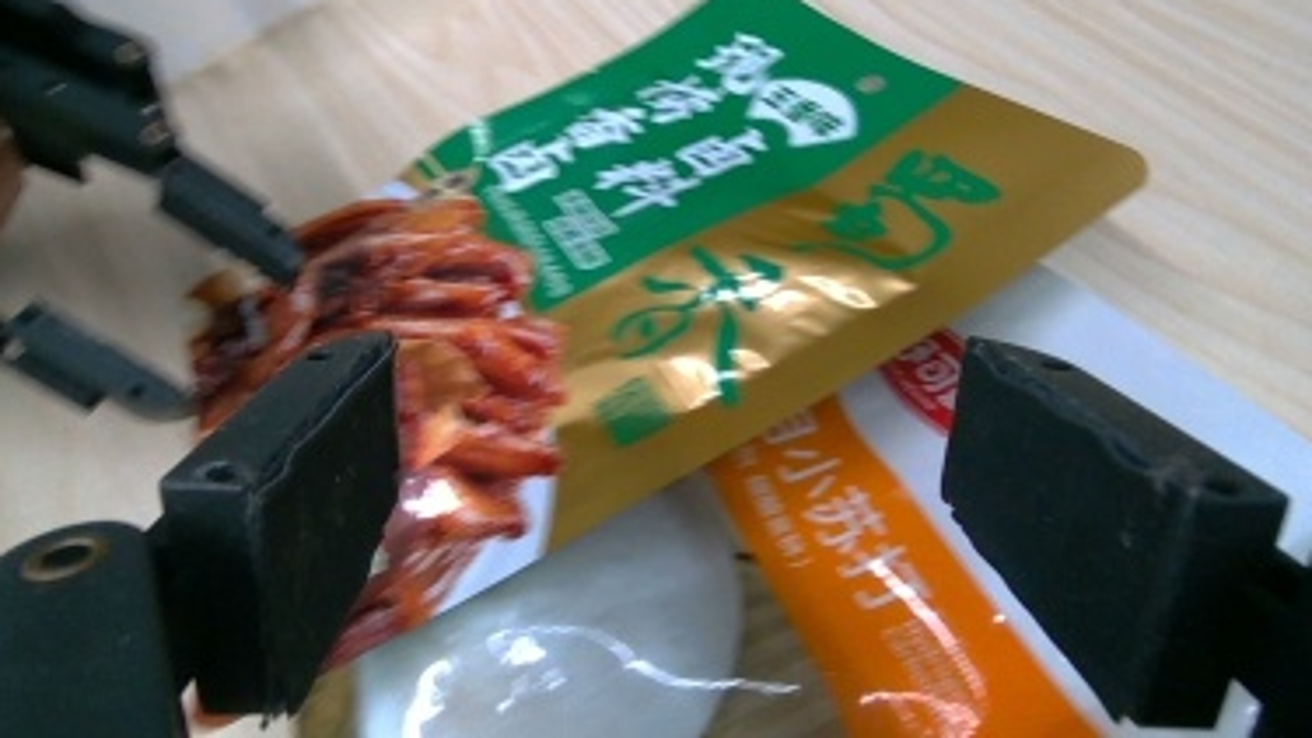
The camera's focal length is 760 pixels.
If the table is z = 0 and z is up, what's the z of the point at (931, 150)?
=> 1.2 inches
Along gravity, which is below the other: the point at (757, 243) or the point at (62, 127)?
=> the point at (757, 243)
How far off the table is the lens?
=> 7.7 inches
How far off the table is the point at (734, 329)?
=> 1.5 inches
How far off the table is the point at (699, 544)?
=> 1.2 inches
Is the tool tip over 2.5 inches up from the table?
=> yes
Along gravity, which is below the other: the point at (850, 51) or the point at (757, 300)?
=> the point at (850, 51)
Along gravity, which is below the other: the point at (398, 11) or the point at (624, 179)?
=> the point at (398, 11)
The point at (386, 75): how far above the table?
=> 0.0 inches
